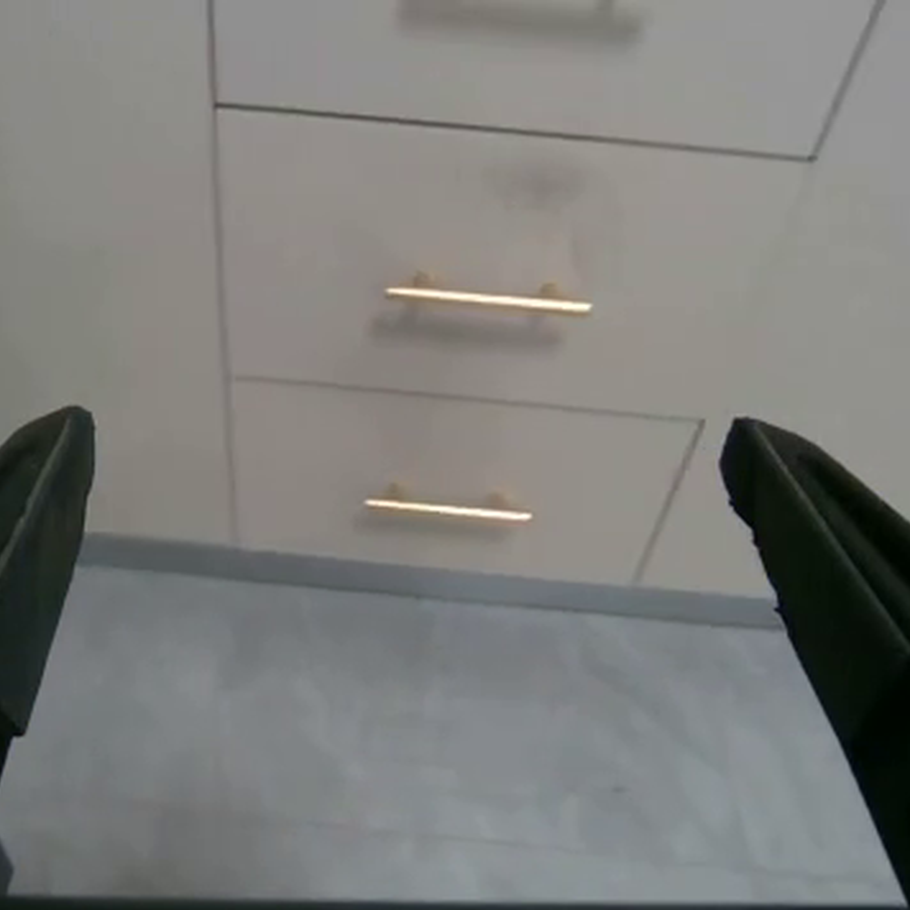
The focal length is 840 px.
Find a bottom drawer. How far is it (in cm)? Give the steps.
Position in the image: (451, 461)
Edges: (245, 466), (665, 502)
Apparent size = sqrt((665 - 245)^2 + (502 - 466)^2) = 422 px
True size ≈ 37.3 cm
Depth = focal length * true size / apparent size = 840 * 37.3 / 422 = 74.2 cm
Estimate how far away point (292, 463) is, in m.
0.737
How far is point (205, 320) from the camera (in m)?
0.642
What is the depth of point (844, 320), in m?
0.609
